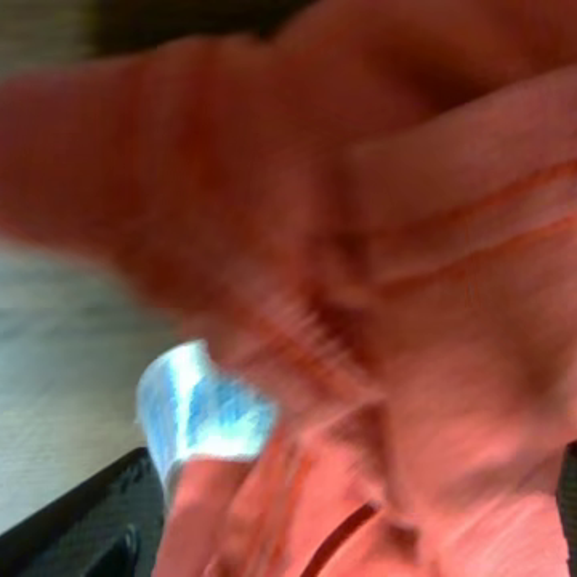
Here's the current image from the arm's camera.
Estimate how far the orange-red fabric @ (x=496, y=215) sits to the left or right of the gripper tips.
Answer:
15 mm to the right
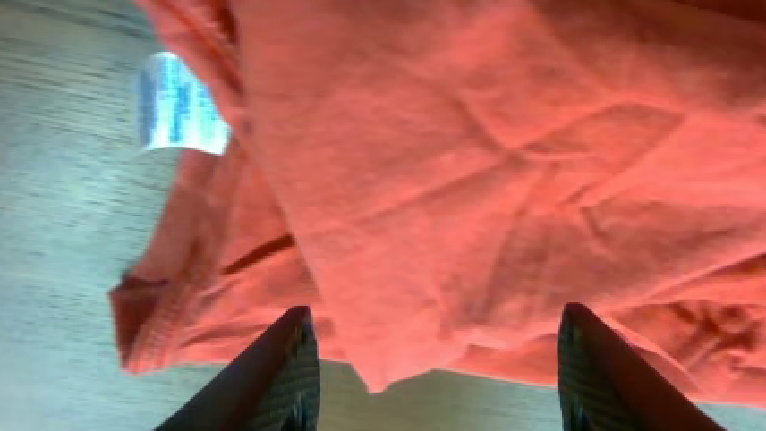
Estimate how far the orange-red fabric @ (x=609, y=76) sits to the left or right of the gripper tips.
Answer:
34 mm to the right
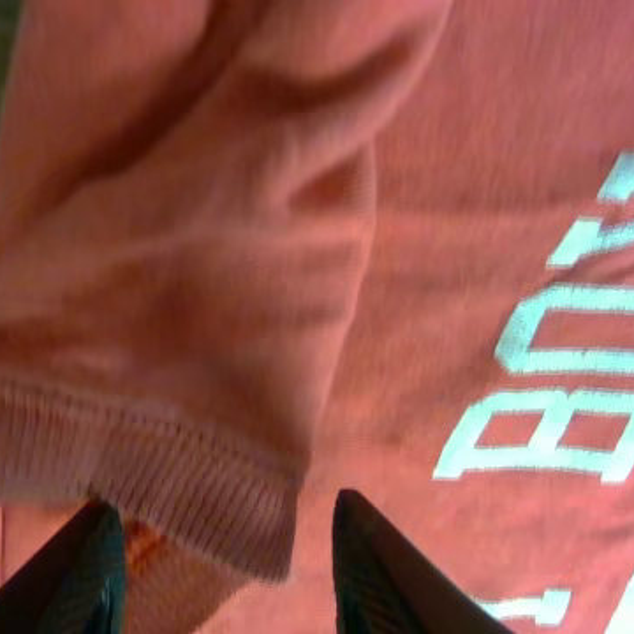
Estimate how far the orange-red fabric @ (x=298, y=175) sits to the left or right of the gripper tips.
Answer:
11 mm to the right
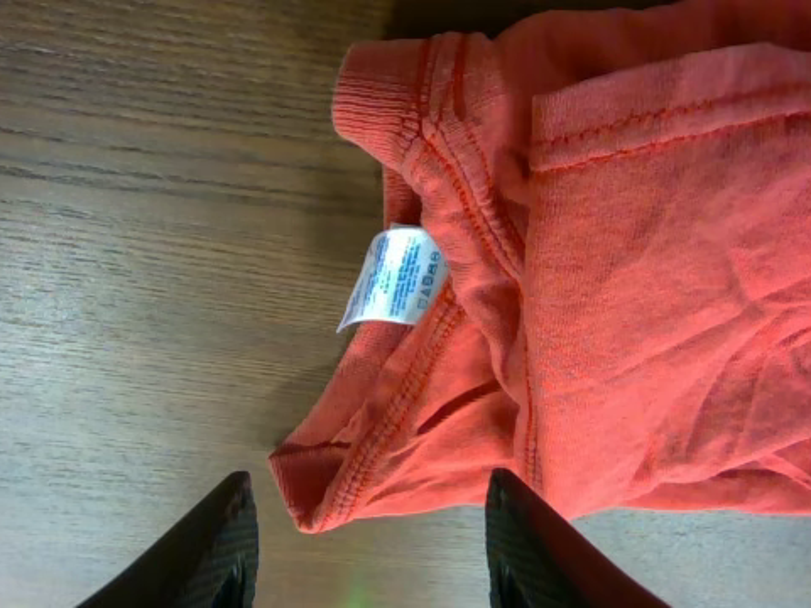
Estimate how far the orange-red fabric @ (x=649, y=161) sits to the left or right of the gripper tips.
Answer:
54 mm to the right
